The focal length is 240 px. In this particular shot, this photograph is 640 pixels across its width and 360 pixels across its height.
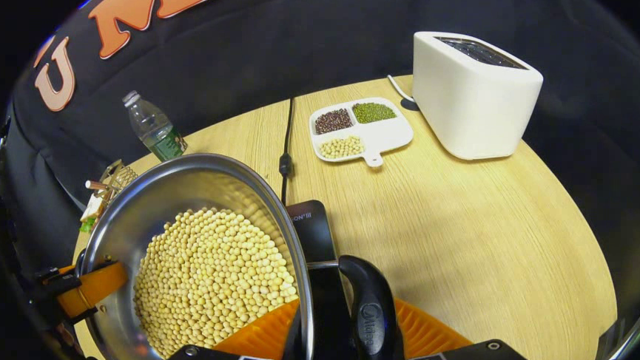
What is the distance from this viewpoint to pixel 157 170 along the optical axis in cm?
19.9

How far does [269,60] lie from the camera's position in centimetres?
49.0

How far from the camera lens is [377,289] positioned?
109 millimetres

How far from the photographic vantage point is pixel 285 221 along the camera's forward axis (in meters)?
0.13

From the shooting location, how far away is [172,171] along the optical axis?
0.20 metres

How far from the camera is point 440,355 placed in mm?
56

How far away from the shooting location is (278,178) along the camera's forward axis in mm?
347

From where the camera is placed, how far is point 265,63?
19.55 inches
